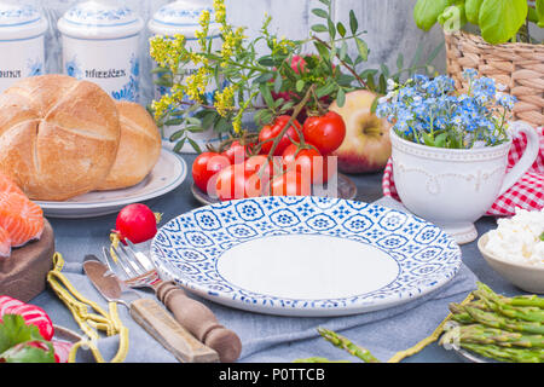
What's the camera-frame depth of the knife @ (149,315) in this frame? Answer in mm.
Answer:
840mm
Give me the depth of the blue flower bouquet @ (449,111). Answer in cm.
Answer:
103.3cm
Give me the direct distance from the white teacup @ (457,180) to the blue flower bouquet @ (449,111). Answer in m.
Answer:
0.068m
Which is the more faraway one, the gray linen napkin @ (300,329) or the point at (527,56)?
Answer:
the point at (527,56)
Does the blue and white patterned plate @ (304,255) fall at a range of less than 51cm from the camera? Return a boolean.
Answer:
false
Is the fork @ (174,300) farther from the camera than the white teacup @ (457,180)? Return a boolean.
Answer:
false
